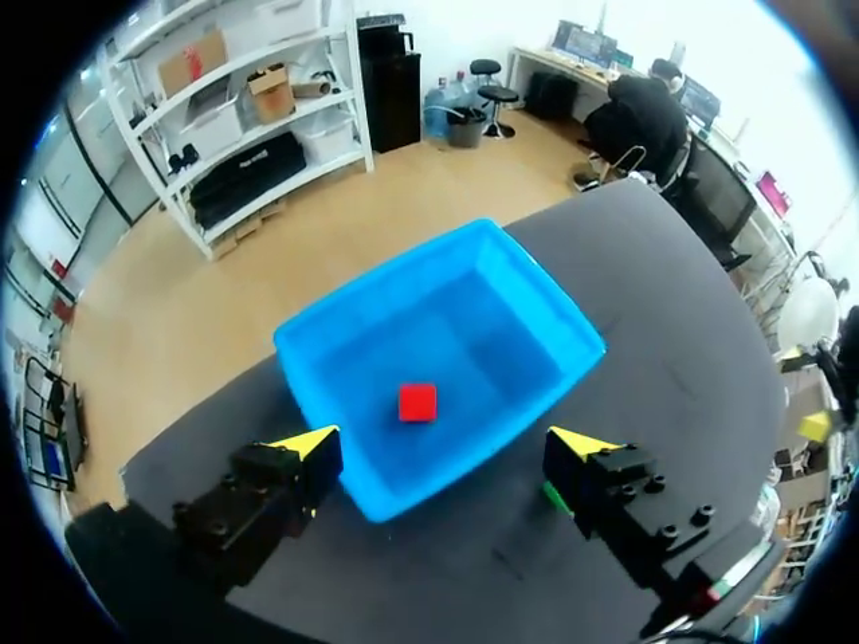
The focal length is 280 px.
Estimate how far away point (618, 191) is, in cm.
42.0
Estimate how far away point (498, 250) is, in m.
0.263
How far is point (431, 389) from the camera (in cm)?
22.6
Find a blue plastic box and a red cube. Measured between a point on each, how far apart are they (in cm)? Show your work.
Blue plastic box: at (463, 315), depth ≈ 28.9 cm
Red cube: at (416, 396), depth ≈ 22.3 cm
Difference across the image ≈ 8.0 cm
Depth difference = 28.9 - 22.3 = 6.6 cm
Total distance = sqrt(difference across the image^2 + depth difference^2) = sqrt(8.0^2 + 6.6^2) = 10.4 cm
